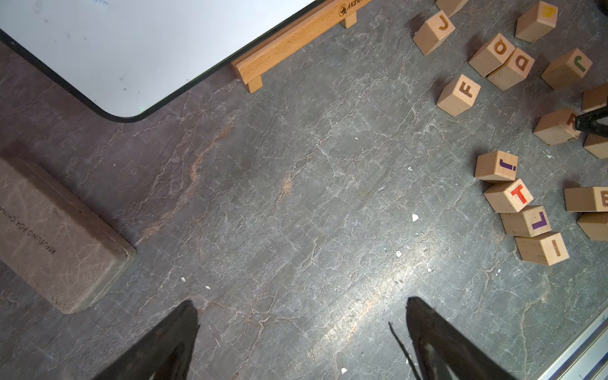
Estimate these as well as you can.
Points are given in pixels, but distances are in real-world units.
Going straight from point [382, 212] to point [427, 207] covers 6.1 centimetres.
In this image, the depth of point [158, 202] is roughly 25.0 centimetres.
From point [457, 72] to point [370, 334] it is 34.8 centimetres.
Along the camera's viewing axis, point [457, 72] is 30.0 centimetres out.
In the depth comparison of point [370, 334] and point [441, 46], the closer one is point [370, 334].
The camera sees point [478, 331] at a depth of 26.5 centimetres.
